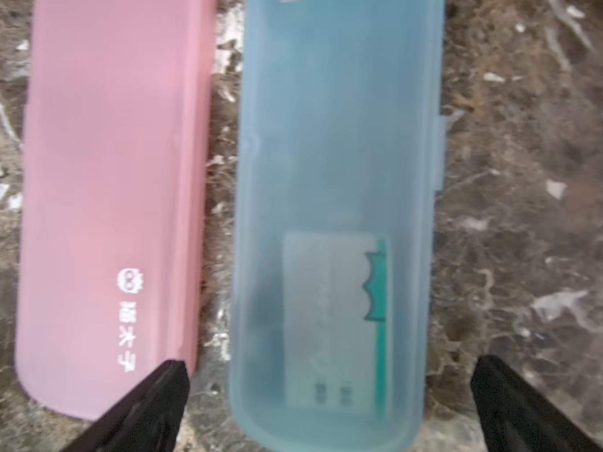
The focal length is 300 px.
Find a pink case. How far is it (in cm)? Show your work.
Position in the image: (115, 150)
Edge pixels: (25, 174), (203, 184)
Size in pixels = sqrt((203 - 25)^2 + (184 - 174)^2) = 178 px
True size ≈ 7.7 cm
Distance from the camera = focal length * true size / size in pixels = 300 * 7.7 / 178 = 13.0 cm
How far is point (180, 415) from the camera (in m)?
0.095
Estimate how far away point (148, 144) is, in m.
0.118
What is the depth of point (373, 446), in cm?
10.8
